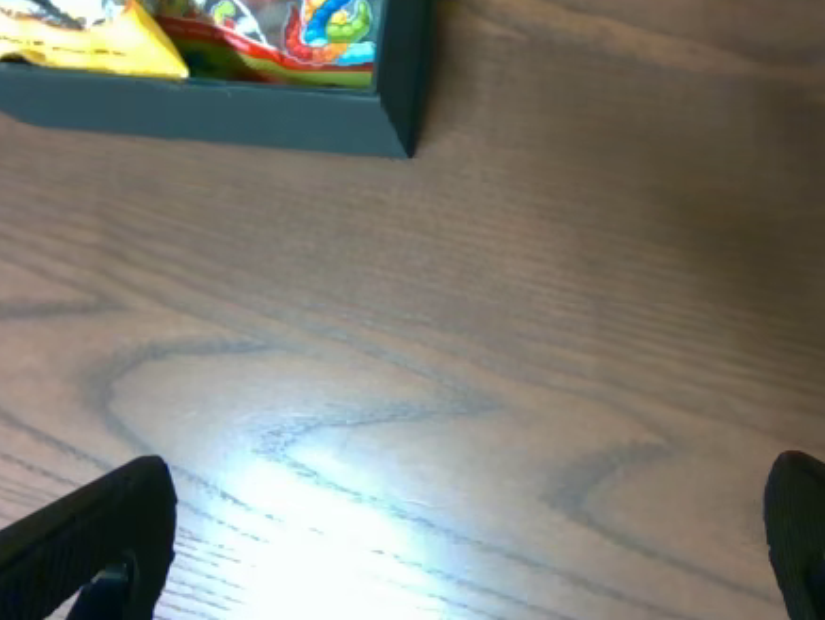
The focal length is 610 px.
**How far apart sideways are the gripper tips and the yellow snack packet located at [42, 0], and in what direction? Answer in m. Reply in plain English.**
Laterally, the yellow snack packet located at [42, 0] lies away from the gripper tips by 0.168 m to the left.

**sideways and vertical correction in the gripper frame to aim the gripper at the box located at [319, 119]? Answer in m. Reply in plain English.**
To line the gripper up with the box located at [319, 119] in its own frame, it should move 0.061 m to the left and 0.025 m up.

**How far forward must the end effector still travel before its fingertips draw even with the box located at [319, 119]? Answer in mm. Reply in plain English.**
The gripper's remaining advance to be level with the box located at [319, 119] is 188 mm.

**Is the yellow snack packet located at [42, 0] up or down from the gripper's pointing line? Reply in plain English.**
To aim directly at the yellow snack packet located at [42, 0], the end effector must shift, in its own frame, up.

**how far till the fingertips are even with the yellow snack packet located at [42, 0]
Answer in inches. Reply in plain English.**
In the gripper's forward direction, the gap from the tips to the yellow snack packet located at [42, 0] measures 7.5 in.

